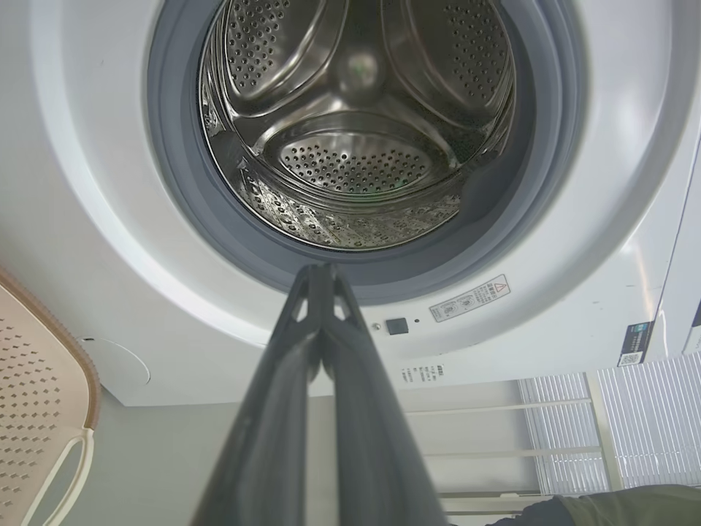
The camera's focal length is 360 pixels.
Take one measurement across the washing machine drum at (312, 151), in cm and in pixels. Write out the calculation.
True span ≈ 33.6 cm
Opposite edges: (156, 151), (557, 151)
Span in pixels = 557 − 156 = 401 px
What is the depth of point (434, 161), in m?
0.700
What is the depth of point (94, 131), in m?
0.317
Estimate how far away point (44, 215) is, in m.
0.354
